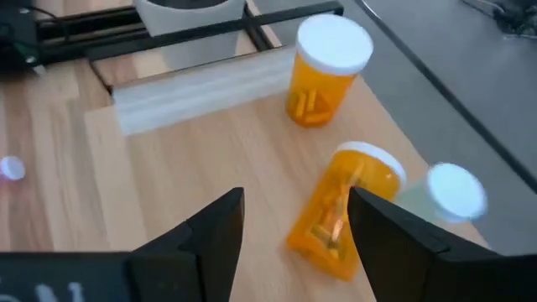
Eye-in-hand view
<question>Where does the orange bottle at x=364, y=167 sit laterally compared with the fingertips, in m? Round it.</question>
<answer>right: 0.04 m</answer>
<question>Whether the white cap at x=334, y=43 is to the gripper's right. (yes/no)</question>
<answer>yes</answer>
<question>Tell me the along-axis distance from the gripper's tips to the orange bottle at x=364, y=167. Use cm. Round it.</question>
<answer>4 cm</answer>
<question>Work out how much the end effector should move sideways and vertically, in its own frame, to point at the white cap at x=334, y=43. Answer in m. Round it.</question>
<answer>right: 0.03 m and up: 0.06 m</answer>
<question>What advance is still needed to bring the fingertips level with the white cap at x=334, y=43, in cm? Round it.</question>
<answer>7 cm</answer>
